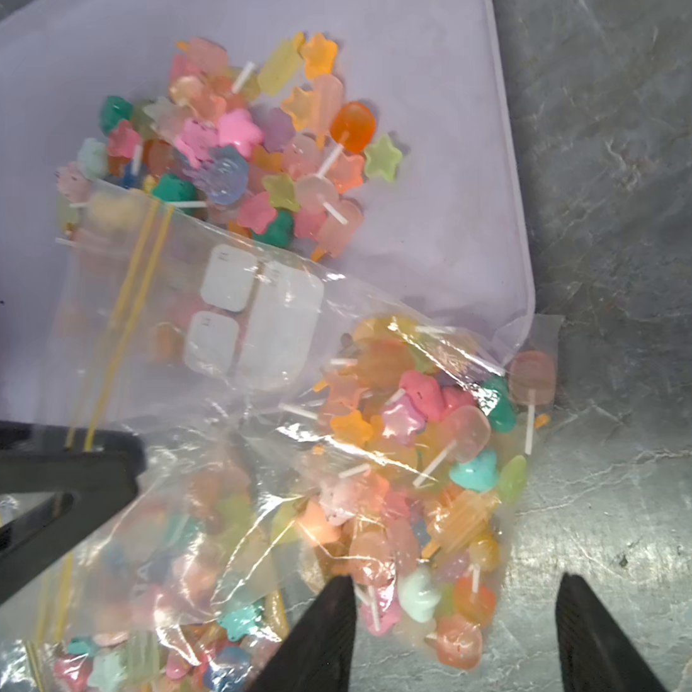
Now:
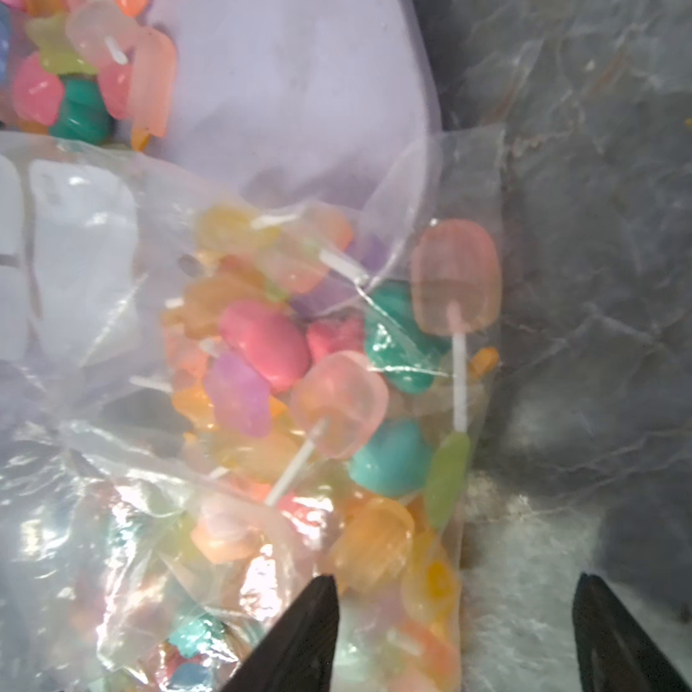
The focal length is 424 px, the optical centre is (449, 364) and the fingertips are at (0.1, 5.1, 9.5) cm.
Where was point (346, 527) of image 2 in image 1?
[445, 507]
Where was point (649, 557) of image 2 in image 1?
[609, 529]
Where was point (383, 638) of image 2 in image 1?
[446, 588]
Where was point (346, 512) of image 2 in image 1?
[446, 497]
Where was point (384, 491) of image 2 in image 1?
[471, 487]
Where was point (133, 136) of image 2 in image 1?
[313, 251]
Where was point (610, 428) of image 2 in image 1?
[595, 461]
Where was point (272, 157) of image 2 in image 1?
[419, 291]
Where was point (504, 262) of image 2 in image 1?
[556, 374]
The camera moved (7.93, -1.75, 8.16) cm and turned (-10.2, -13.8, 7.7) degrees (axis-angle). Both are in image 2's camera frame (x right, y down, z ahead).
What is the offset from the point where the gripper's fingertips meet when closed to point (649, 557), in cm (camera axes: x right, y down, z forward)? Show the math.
In image 1: (609, 529)
Lens distortion: small
Without the rotation = (609, 529) rotated by (10.2, 13.8, -7.7) degrees = (746, 431)
Parallax in y = 431 - 557 = -126 px
Pixels from centre = 431 - 364 = 67 px
Depth = (focal length * move down - pixels from centre * move ahead) / parallax = (424 * (-1.75) - 67 * 8.16) / (-126) = (-742 - 546.72) / (-126) = -1288.72 / (-126) = 10.2 cm
Right of the camera ≈ 4.8 cm
Down from the camera ≈ 4.3 cm
Offset = (right, down, depth) - fingertips = (4.8, 4.3, 10.2) - (0.1, 5.1, 9.5) = (4.7, -0.8, 0.7) cm
Between the fingers? maybe
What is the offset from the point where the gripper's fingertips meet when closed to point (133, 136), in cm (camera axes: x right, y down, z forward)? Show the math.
In image 1: (313, 251)
Lens distortion: small
Without the rotation = (313, 251) rotated by (10.2, 13.8, -7.7) degrees = (396, 187)
Parallax in x = 396 - 133 = 263 px
Pixels from centre = 396 - 449 = -53 px
Depth = (focal length * move right - pixels from centre * move ahead) / parallax = (424 * 7.93 - (-53) * 8.16) / 263 = (3362.32 - (-432.48)) / 263 = 3794.8 / 263 = 14.4 cm
Right of the camera ≈ -10.8 cm
Down from the camera ≈ -7.2 cm
Offset = (right, down, depth) - fingertips = (-10.8, -7.2, 14.4) - (0.1, 5.1, 9.5) = (-10.9, -12.3, 4.9) cm
Between the fingers? no
